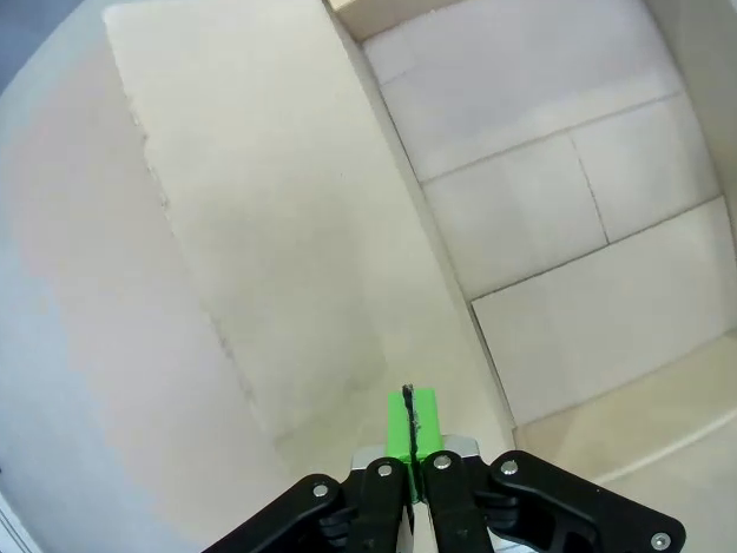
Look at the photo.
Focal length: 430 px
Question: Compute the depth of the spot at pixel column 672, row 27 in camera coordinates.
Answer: 9.3 inches.

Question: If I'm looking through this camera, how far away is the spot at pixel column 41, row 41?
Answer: 14.2 inches.

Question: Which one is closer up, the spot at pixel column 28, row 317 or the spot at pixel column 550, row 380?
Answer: The spot at pixel column 550, row 380.

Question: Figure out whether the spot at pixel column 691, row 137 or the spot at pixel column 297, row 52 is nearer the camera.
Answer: The spot at pixel column 297, row 52.

